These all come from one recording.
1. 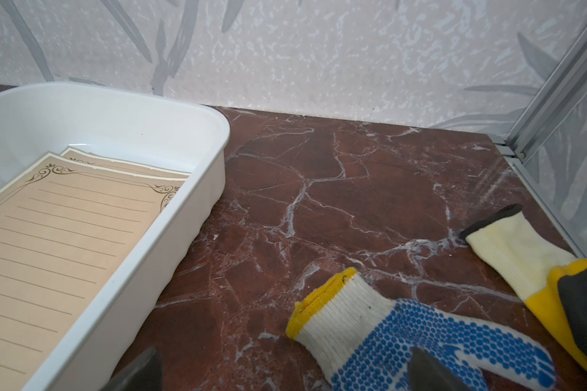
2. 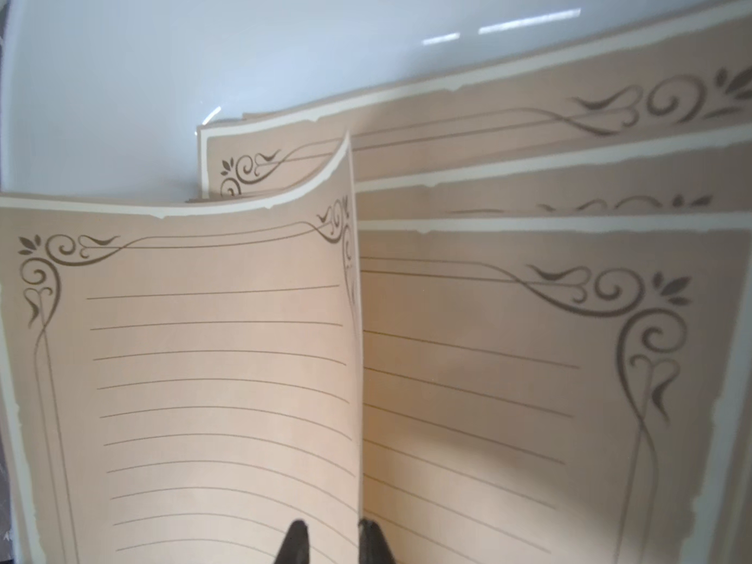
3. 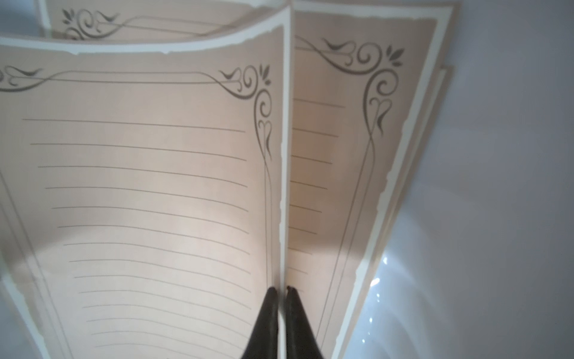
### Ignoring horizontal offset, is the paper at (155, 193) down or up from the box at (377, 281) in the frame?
up

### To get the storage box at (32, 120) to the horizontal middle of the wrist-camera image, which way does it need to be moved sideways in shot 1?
right

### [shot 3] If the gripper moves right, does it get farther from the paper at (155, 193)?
Yes

